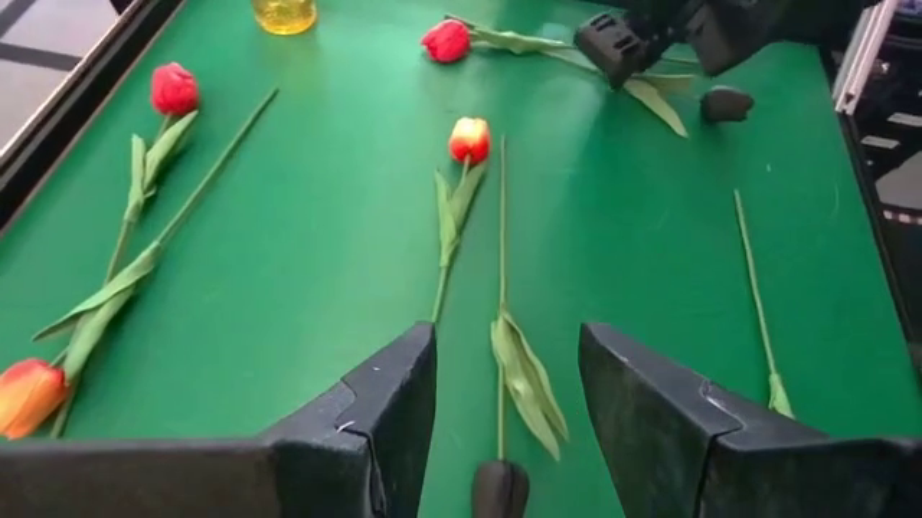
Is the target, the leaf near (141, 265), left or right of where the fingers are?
From what I can see, left.
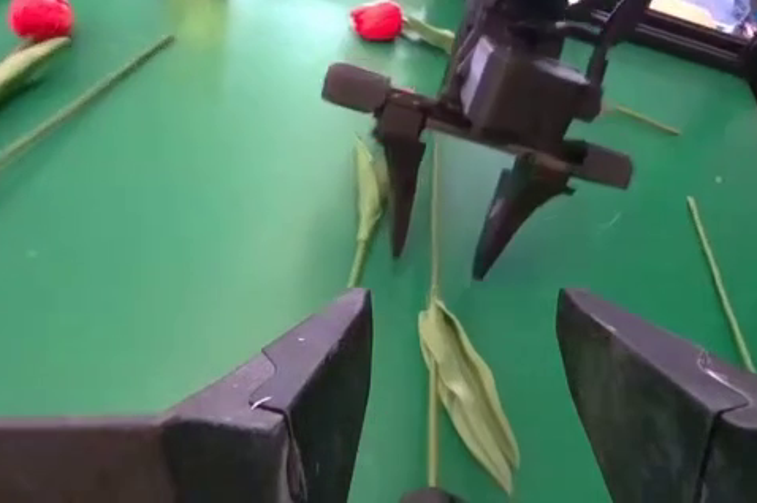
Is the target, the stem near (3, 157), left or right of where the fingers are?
From what I can see, left.
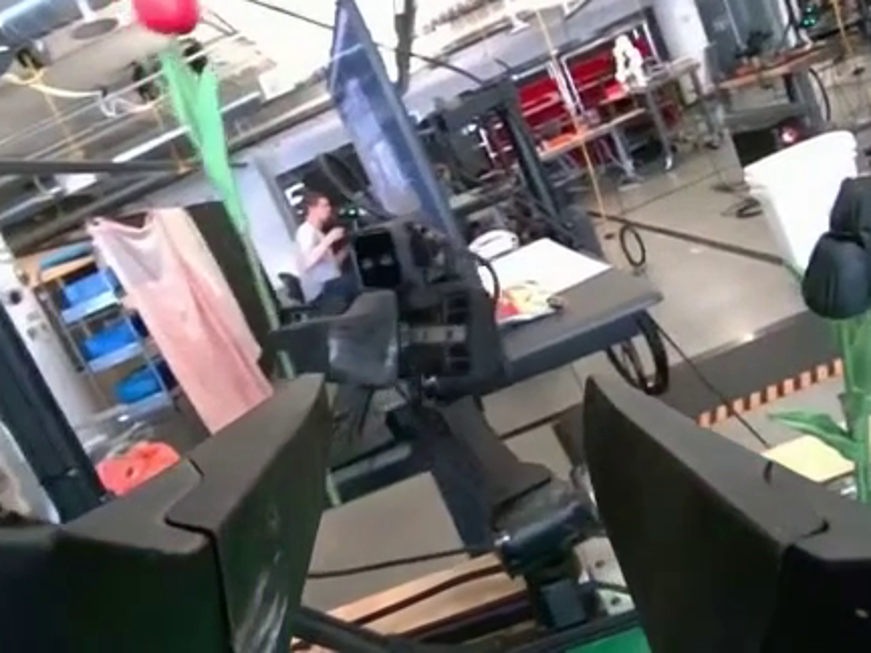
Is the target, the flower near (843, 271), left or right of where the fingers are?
From what I can see, right.
